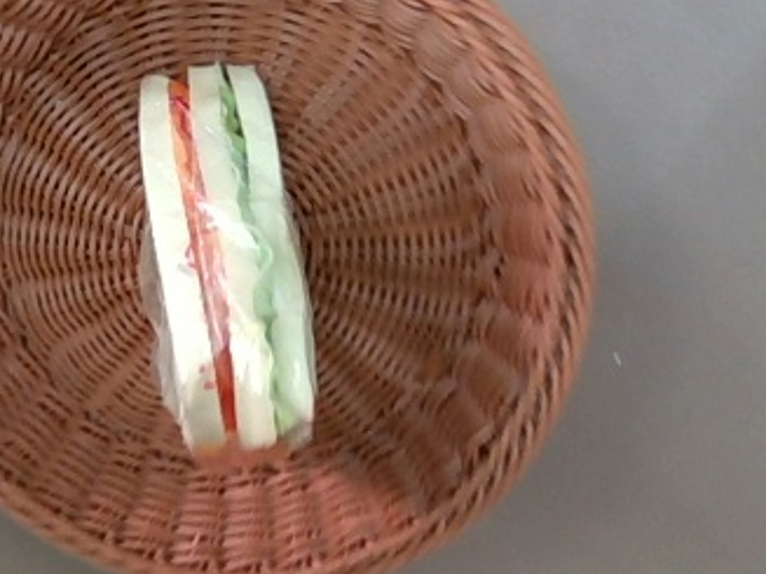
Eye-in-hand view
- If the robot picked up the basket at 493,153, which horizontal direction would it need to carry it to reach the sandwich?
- Left
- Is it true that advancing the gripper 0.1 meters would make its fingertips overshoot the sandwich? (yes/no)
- No
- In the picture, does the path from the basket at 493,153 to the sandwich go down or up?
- Down
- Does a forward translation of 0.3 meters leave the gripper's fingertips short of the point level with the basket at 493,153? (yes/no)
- No
